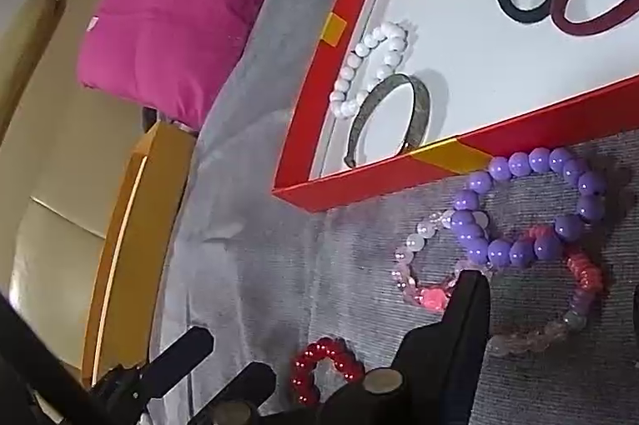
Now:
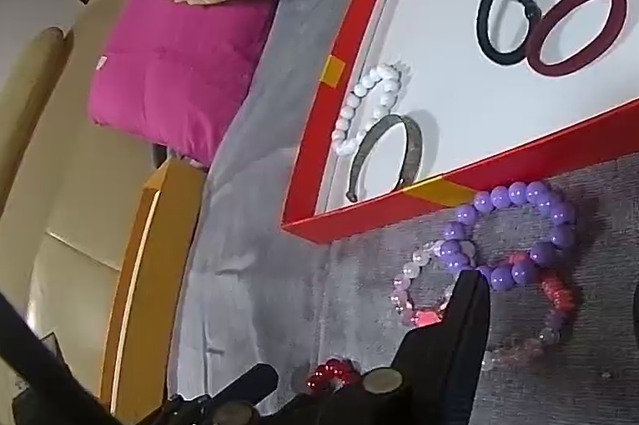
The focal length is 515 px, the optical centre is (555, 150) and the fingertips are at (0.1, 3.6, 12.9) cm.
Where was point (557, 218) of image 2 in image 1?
[585, 188]
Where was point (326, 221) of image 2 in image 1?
[321, 187]
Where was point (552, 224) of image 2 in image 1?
[579, 195]
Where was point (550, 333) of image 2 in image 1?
[575, 317]
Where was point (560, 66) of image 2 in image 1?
[587, 25]
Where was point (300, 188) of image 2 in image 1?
[294, 153]
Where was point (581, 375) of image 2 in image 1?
[608, 364]
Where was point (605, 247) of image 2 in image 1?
[638, 221]
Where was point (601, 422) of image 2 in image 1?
[630, 416]
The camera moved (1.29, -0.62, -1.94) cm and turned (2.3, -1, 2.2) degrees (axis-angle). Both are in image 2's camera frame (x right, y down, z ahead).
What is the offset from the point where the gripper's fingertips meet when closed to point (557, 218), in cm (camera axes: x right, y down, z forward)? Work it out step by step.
Match in image 1: (585, 188)
Lens distortion: small
Without the rotation = (585, 188) rotated by (-2.3, 1, -2.2) degrees = (596, 208)
Shift in x = 596 - 557 = 39 px
Pixels from centre = 596 - 555 = 41 px
Depth = (focal length * move right - pixels from centre * move ahead) / shift = (515 * 1.29 - 41 * (-1.94)) / 39 = (664.35 - (-79.54)) / 39 = 743.89 / 39 = 19.1 cm
Right of the camera = (x - centre x) * depth / focal length = (557 - 555) * 19.1 / 515 = 0.1 cm
Down from the camera = (y - centre y) * depth / focal length = (218 - 150) * 19.1 / 515 = 2.5 cm
From the fingertips = (right, down, depth) - fingertips = (0.1, 2.5, 19.1) - (0.1, 3.6, 12.9) = (0.0, -1.1, 6.2) cm
Between the fingers? no
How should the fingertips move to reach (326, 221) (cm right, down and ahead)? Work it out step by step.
Match in image 1: (321, 187)
Lens distortion: too large to triangulate
Depth ~ 25.9 cm
Right of the camera ~ -12.5 cm
Down from the camera ~ 3.8 cm
From the fingertips = (right, down, depth) - fingertips = (-12.5, 3.8, 25.9) - (0.1, 3.6, 12.9) = (-12.6, 0.2, 13.0) cm
Between the fingers? no
